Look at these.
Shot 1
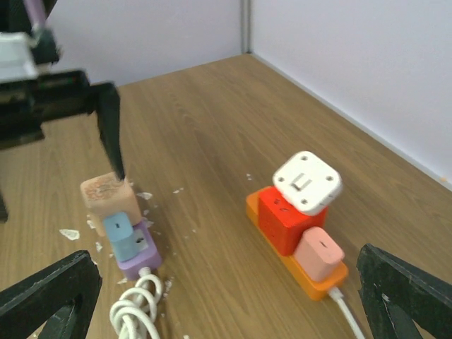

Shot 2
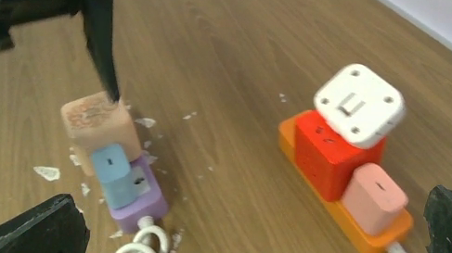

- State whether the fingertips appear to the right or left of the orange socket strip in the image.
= left
